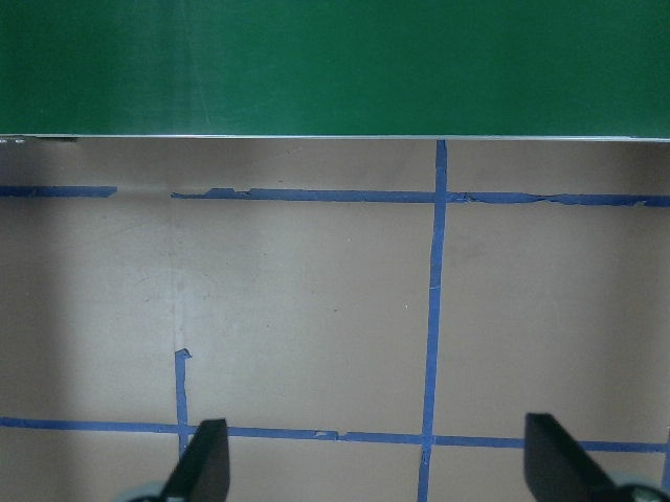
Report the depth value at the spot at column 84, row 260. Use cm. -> 47.1 centimeters
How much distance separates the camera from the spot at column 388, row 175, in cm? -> 44.4 centimeters
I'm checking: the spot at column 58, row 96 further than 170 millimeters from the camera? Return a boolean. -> True
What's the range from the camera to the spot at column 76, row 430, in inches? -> 19.7 inches
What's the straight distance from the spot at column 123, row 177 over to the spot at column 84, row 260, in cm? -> 9.2 centimeters
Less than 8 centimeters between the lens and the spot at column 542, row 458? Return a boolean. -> False
